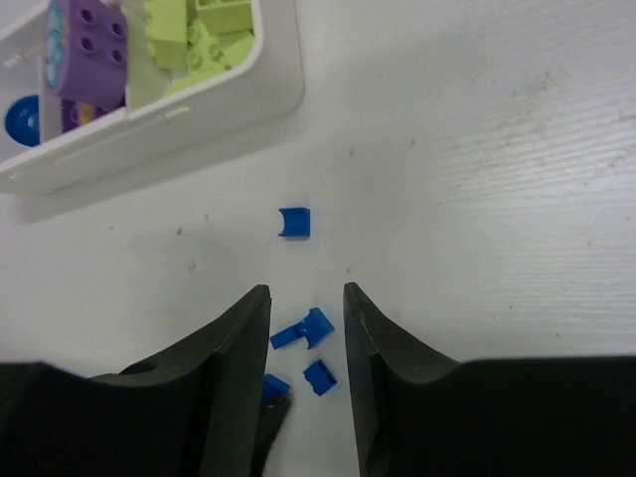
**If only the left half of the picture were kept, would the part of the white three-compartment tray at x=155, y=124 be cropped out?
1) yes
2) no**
2

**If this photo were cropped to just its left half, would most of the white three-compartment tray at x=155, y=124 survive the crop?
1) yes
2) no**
1

